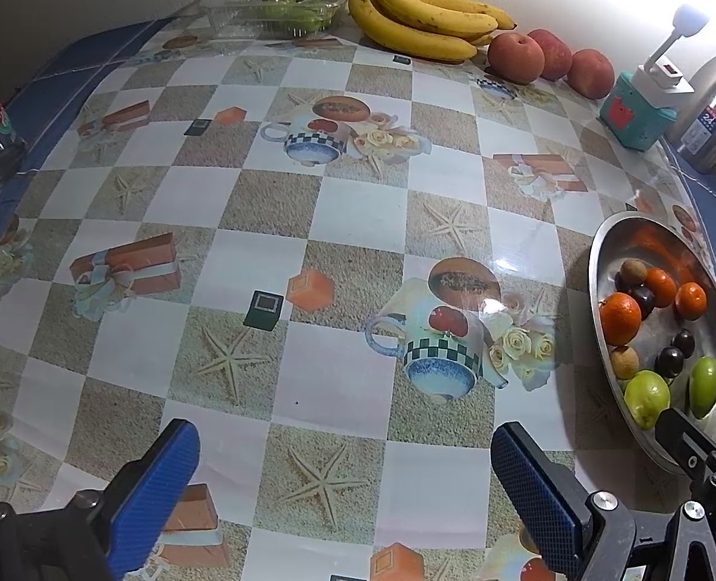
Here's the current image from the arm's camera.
How far from the bowl at column 627, row 229 is the surface at column 302, row 410 (centimetres)? No need to be exact. Return JSON.
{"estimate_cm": 31}

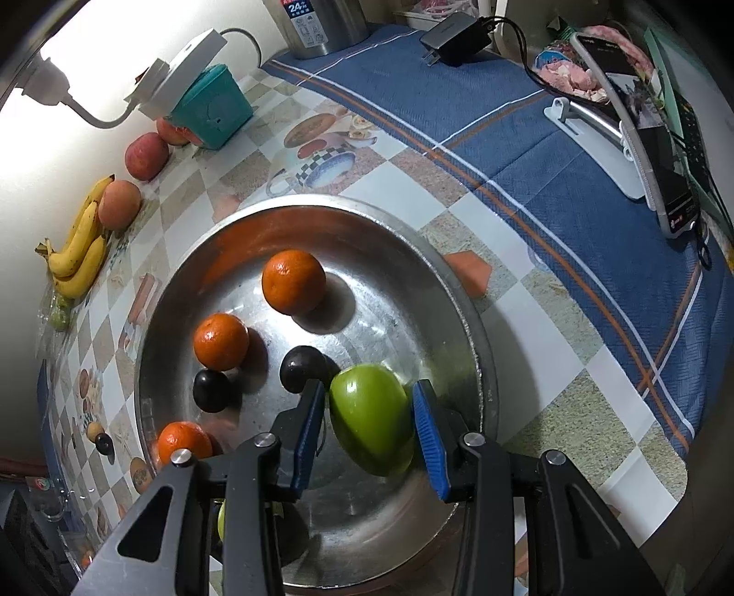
How far from the bowl at column 472, row 312 is the surface at column 204, row 272 (centimetres)? No need to be exact. Return JSON.
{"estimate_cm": 18}

